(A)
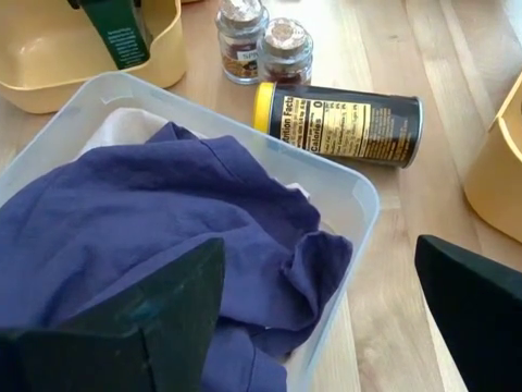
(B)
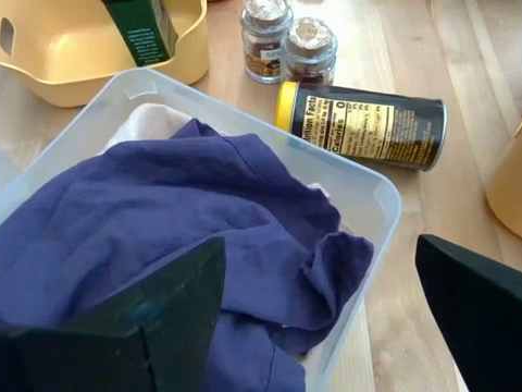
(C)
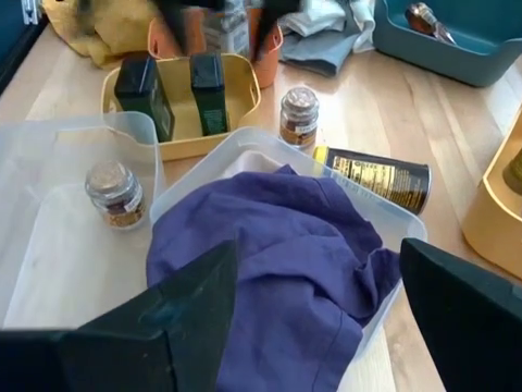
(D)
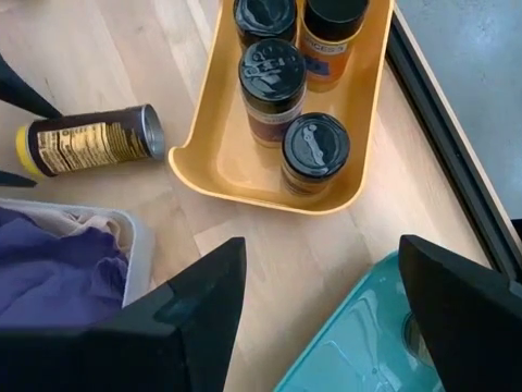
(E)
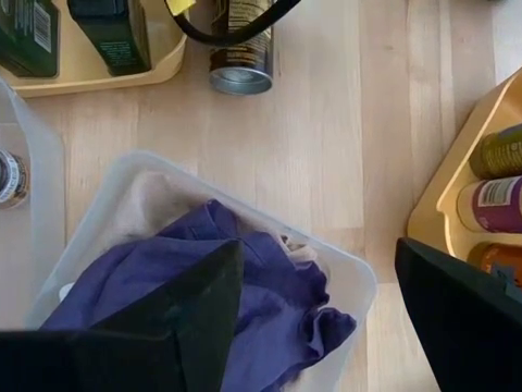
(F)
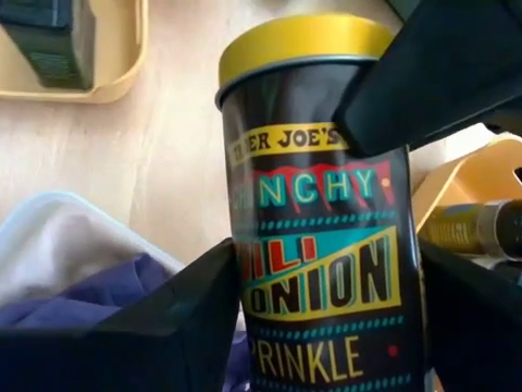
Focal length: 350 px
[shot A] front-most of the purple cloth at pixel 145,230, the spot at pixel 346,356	The purple cloth at pixel 145,230.
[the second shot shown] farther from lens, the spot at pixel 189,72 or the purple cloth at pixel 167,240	The spot at pixel 189,72.
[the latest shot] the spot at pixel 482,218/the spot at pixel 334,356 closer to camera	The spot at pixel 334,356.
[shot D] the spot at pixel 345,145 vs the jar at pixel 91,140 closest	The spot at pixel 345,145.
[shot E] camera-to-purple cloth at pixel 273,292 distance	224 mm.
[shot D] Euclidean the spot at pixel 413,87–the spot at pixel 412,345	239 mm.
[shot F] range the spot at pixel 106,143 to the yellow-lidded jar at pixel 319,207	221 mm.
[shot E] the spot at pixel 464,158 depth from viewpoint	266 mm.
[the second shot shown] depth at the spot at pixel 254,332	152 mm.
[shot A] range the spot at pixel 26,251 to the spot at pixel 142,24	192 mm.
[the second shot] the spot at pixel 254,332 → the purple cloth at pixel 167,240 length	57 mm.
